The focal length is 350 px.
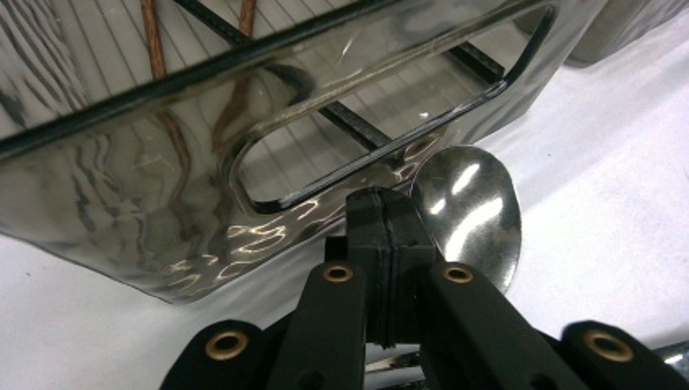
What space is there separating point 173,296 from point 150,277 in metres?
0.019

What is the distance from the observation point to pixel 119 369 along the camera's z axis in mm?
98

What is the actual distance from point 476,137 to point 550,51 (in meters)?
0.037

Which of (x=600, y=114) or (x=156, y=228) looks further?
(x=600, y=114)

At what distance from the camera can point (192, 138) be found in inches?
2.02

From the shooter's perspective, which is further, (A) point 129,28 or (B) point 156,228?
(A) point 129,28

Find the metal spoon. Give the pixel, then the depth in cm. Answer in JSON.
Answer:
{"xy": [473, 213], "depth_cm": 9.1}

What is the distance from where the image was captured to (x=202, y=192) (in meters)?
0.063

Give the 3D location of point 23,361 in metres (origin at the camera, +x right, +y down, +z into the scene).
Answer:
(-0.090, 0.047, 0.098)

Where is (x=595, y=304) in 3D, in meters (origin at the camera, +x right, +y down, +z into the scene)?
(0.078, 0.034, 0.109)

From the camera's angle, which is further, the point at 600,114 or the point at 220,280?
the point at 600,114

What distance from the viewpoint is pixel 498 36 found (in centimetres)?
16.0

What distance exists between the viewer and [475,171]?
104mm

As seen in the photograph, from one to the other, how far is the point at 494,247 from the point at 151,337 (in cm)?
9.8

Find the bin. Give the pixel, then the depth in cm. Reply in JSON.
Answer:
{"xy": [122, 186], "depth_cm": 5.1}

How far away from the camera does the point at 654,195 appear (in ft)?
0.416

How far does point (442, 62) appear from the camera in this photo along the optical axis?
152mm

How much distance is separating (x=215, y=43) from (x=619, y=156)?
0.171m

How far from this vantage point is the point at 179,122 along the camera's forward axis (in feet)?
0.157
